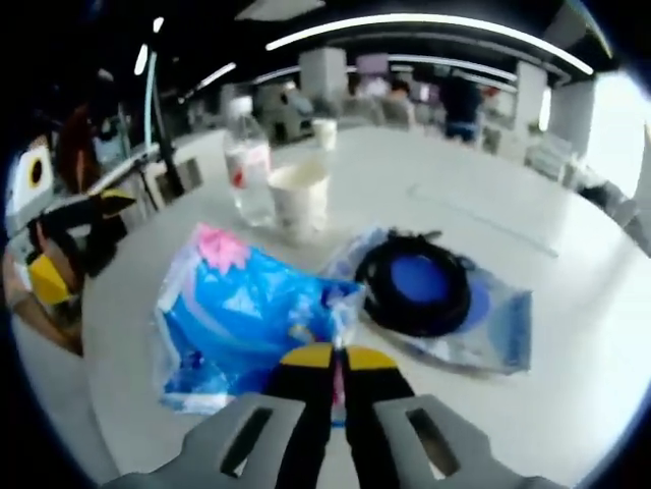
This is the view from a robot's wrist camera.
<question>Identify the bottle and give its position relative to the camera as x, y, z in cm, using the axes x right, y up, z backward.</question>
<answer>[-10.2, 11.9, -22.2]</answer>
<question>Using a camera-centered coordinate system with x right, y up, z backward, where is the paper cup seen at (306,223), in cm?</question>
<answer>[-2.9, 2.7, -22.9]</answer>
